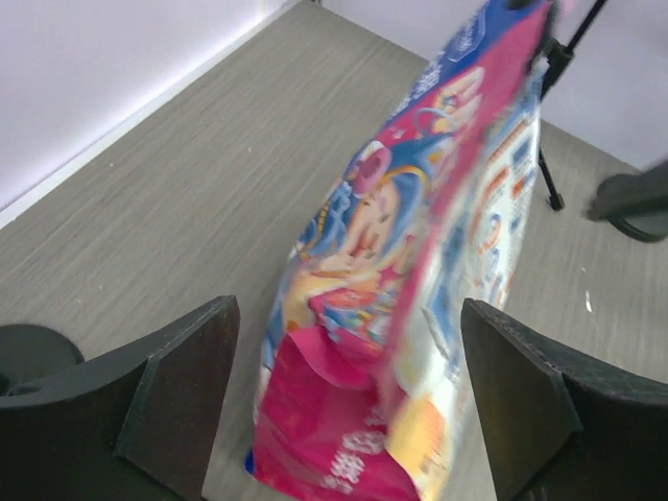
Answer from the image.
**Which one is closer up, the surface at column 307, row 28 or the surface at column 530, row 233? Reply in plain English.**
When the surface at column 307, row 28 and the surface at column 530, row 233 are compared by distance to the camera, the closer is the surface at column 530, row 233.

**Depth ordering question: the surface at column 481, row 413 in front of the surface at column 149, row 425 relative to the camera?**
nope

**Depth-wise, which is further back, the surface at column 38, row 317 or the surface at column 112, row 88? Reply in plain English.**
Checking the surface at column 38, row 317 against the surface at column 112, row 88, the farther from the camera turns out to be the surface at column 112, row 88.

**Along the viewing direction, how far away is the surface at column 628, row 310? Reply in plain English.**
Measured from the camera, the surface at column 628, row 310 is 20.0 inches away.

**Estimate, in the real 3D scene, the distance from the surface at column 307, row 28 to the surface at column 149, row 425. Reply in plain English.**
The 3D distance between the surface at column 307, row 28 and the surface at column 149, row 425 comes to 28.0 inches.

